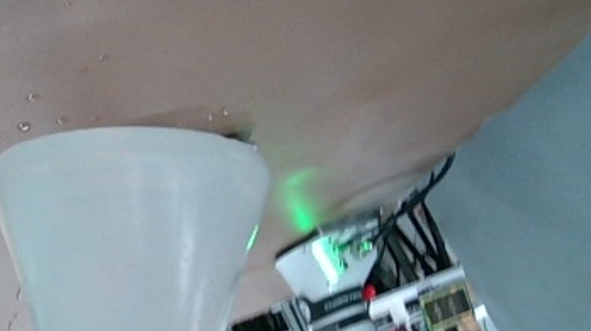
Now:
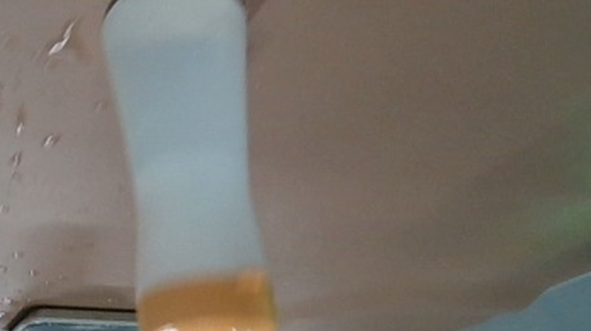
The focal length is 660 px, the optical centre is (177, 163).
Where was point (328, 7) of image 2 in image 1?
out of view
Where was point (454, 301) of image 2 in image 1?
[536, 26]
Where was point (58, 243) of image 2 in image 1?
[69, 66]
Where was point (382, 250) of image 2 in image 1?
out of view
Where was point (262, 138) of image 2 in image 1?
out of view
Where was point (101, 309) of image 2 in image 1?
hidden
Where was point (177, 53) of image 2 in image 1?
out of view
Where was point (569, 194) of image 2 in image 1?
out of view
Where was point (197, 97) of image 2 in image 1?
out of view
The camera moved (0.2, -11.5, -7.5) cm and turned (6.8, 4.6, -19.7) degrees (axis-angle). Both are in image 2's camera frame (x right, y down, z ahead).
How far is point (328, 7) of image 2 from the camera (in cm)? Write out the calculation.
Match in image 1: out of view, so can't triangulate
Estimated depth: about 32.8 cm
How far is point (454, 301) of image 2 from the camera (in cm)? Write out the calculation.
Match in image 1: (536, 26)
Lens distortion: small
Corrected for the turn = (536, 26) rotated by (-6.8, -4.6, 19.7) degrees = (480, 222)
Disparity in y = 222 - 301 = -79 px
Pixels from centre = 222 - 163 = 59 px
Depth = (focal length * move down - pixels from centre * move ahead) / disparity = (660 * (-11.5) - 59 * (-7.5)) / (-79) = (-7590 - (-442.5)) / (-79) = -7147.5 / (-79) = 90.5 cm
